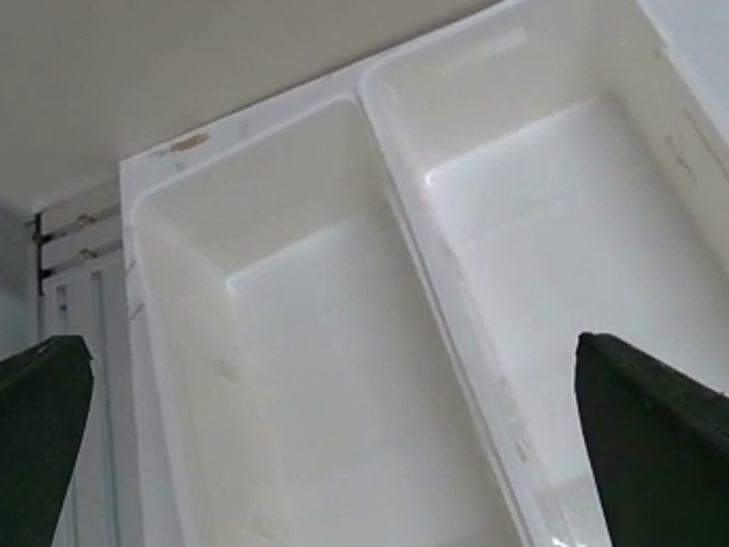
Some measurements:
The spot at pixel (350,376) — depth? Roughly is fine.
around 453 millimeters
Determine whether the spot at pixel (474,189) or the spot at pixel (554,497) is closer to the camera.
the spot at pixel (554,497)
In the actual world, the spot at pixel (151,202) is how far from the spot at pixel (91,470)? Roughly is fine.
around 184 millimeters
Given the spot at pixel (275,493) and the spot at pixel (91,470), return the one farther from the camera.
the spot at pixel (91,470)
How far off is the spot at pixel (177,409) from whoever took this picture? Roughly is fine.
around 377 millimeters
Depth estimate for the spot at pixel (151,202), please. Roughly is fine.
around 443 millimeters
